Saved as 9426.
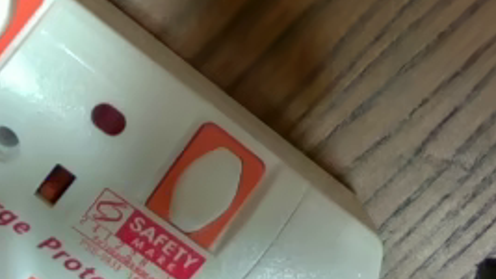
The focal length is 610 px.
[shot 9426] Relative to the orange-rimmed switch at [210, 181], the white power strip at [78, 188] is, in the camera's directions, 2.6 centimetres to the left, 0.1 centimetres down and 0.0 centimetres back.
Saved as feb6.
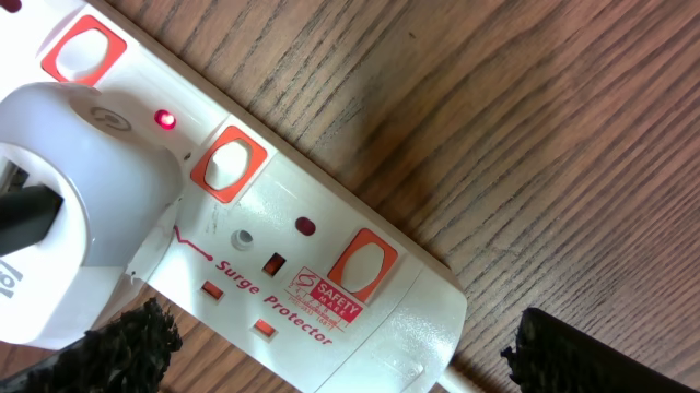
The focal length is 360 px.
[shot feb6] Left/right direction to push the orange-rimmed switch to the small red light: left.
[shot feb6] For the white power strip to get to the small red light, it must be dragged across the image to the left.
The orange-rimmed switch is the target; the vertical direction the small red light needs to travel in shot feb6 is down.
